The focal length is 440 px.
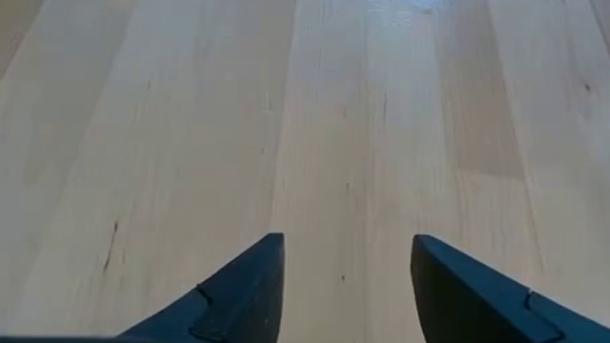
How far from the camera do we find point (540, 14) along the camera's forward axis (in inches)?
13.07

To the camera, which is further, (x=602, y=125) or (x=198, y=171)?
(x=602, y=125)

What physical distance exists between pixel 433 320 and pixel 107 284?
0.454 feet

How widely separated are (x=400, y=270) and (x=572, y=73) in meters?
0.207

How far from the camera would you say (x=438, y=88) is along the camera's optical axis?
0.270 metres

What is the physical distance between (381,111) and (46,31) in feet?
0.615

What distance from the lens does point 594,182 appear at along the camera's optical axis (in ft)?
0.845

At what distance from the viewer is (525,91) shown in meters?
0.285

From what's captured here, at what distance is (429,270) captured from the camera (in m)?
0.092

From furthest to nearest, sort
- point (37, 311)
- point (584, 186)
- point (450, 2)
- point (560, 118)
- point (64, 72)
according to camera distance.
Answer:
1. point (450, 2)
2. point (560, 118)
3. point (584, 186)
4. point (64, 72)
5. point (37, 311)

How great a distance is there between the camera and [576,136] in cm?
27.4

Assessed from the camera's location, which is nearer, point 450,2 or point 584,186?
point 584,186

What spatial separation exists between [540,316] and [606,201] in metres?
0.234

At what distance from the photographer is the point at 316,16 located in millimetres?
281

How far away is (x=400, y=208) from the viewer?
0.730 ft

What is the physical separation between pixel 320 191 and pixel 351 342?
0.072 metres

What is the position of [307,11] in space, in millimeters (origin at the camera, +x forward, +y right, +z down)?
(282, 1, -102)

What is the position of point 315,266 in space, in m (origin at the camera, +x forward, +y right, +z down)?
(0.199, 0.005, 0.043)

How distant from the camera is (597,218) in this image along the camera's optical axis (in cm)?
24.4

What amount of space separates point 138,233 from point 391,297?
11.5 cm

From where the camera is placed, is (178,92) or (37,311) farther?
(178,92)

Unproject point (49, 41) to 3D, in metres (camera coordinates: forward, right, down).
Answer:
(0.231, -0.135, -0.069)

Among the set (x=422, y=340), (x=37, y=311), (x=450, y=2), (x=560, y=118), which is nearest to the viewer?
(x=37, y=311)
